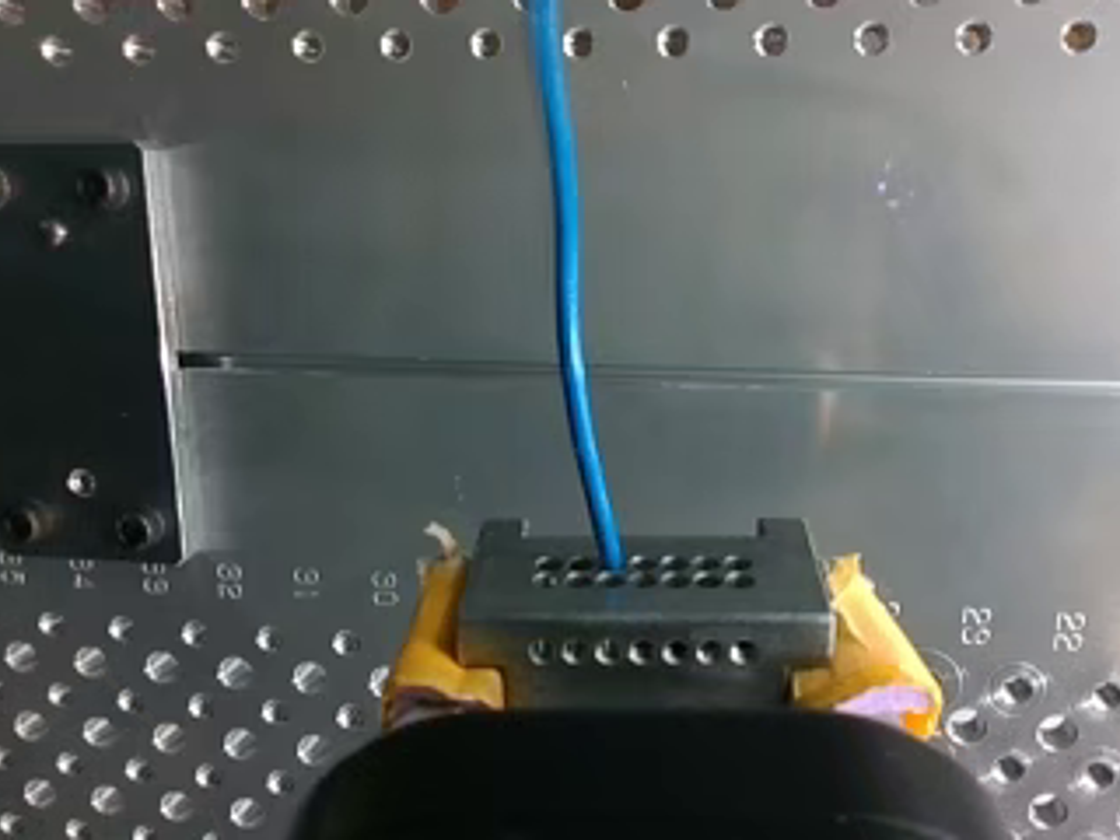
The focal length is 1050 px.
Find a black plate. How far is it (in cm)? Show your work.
Pixel: (61, 351)
Opposite edges: (43, 146), (85, 557)
Apparent span = √((85 - 43)² + (557 - 146)²) = 413 px
True span ≈ 9.8 cm
Distance from the camera = focal length × true span / apparent span = 1050 × 9.8 / 413 = 24.9 cm
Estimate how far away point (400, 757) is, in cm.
8.2
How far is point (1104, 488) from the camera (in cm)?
22.8
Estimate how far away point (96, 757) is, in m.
0.28
